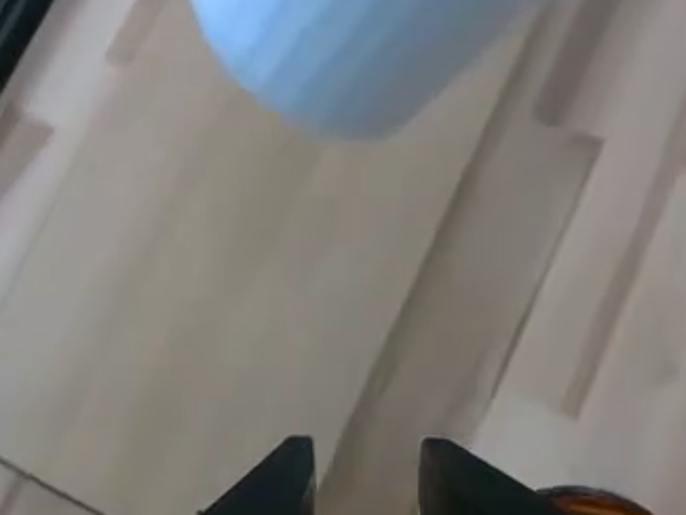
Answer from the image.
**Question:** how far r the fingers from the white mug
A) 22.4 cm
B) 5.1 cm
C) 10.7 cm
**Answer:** C) 10.7 cm

